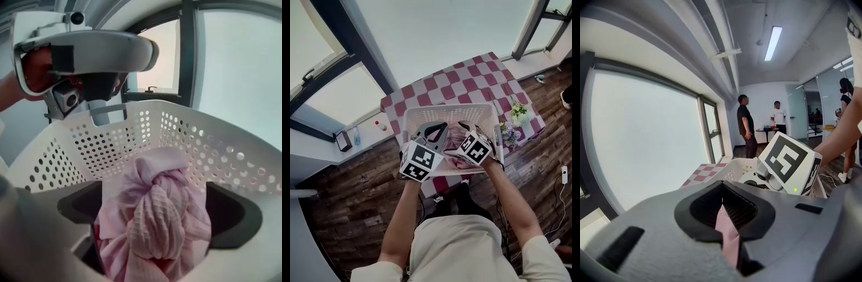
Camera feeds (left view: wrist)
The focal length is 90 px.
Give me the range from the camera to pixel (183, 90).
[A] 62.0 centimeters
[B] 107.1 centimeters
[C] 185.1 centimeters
A
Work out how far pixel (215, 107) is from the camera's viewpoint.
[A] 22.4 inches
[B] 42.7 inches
A
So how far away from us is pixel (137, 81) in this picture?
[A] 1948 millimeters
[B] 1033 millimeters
B
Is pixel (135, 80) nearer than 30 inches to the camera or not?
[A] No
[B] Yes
A
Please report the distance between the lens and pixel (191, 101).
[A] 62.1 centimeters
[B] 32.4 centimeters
A
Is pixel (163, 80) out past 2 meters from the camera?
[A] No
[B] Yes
A
